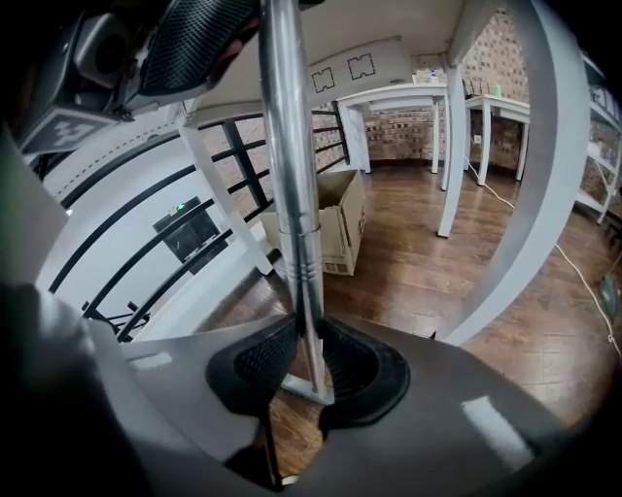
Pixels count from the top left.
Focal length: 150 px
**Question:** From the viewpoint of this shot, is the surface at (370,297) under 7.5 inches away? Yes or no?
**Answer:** No.

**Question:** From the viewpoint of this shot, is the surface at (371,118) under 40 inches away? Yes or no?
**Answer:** No.

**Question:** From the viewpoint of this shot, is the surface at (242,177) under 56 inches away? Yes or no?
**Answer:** Yes.

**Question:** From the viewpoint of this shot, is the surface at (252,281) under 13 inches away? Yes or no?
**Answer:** No.

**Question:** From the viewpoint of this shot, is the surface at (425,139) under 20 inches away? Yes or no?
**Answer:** No.

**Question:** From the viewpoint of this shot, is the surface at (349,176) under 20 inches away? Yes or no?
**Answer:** No.

